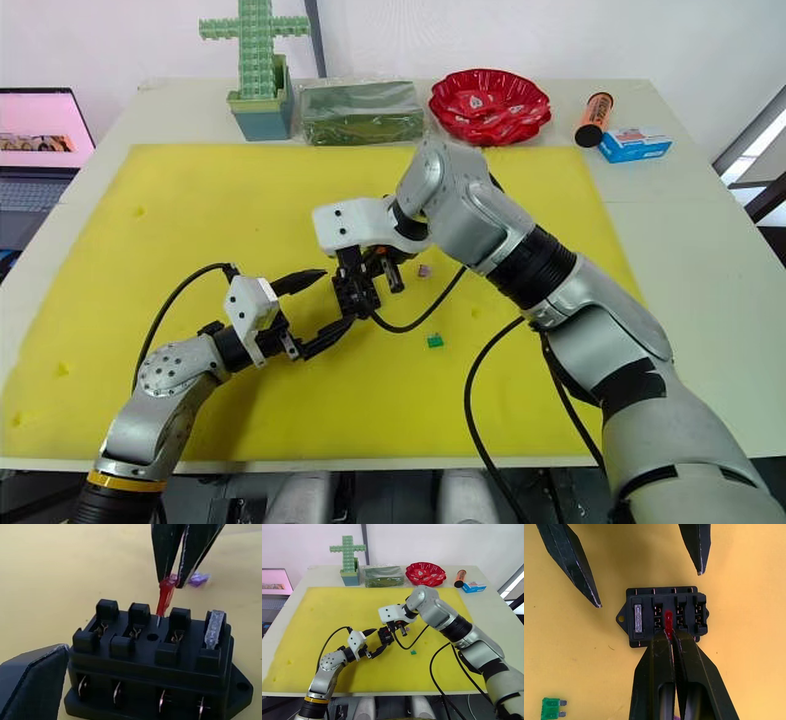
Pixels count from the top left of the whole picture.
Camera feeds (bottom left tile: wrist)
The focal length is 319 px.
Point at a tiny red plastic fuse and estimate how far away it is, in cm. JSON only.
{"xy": [165, 597], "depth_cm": 13.7}
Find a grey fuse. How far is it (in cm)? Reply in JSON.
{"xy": [213, 630], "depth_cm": 12.3}
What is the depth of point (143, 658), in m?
0.123
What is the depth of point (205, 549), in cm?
12.1
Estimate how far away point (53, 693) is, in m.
0.091
